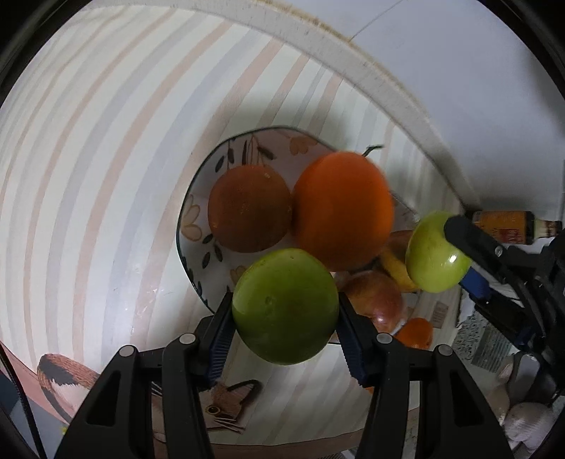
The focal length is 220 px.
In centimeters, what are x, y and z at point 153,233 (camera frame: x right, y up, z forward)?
(-10.0, 0.5, 14.4)

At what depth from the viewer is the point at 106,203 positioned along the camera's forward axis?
12.7 cm

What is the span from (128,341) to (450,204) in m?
0.493

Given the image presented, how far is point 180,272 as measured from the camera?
0.155 m

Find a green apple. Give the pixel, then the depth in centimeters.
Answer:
(285, 305), 8.1 centimeters

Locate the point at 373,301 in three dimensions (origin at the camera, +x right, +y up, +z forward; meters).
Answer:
(0.069, -0.047, 0.152)

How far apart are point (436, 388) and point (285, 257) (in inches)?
3.10

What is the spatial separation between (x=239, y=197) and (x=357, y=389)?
0.977ft

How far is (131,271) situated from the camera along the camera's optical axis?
138 mm

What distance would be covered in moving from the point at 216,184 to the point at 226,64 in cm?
14.2

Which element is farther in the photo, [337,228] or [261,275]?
[337,228]

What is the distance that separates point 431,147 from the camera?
247mm

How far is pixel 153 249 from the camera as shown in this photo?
145 millimetres

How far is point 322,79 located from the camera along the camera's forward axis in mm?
191

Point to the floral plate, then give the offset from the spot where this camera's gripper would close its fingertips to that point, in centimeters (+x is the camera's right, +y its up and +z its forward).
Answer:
(198, 212), offset (-5.7, 5.3, 0.7)

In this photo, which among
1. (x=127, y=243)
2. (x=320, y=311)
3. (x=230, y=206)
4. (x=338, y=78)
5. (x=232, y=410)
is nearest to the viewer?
(x=320, y=311)

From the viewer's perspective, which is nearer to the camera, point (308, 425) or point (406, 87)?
point (406, 87)

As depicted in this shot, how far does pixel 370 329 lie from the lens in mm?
78

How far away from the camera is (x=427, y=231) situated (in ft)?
0.386
